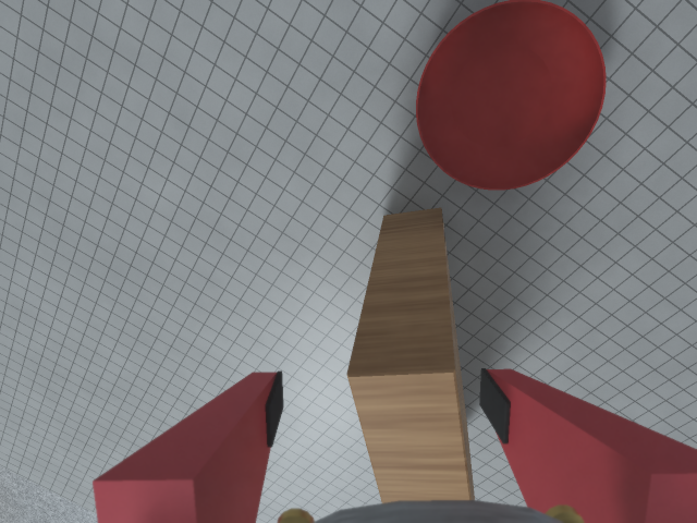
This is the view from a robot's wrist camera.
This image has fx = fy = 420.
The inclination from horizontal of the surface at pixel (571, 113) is 36 deg.
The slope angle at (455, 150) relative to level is 32 deg.
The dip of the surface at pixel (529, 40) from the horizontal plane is 24 deg.
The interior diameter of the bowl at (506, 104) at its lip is 9.5 cm.
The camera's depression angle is 60 deg.
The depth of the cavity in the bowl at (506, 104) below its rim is 2.2 cm.
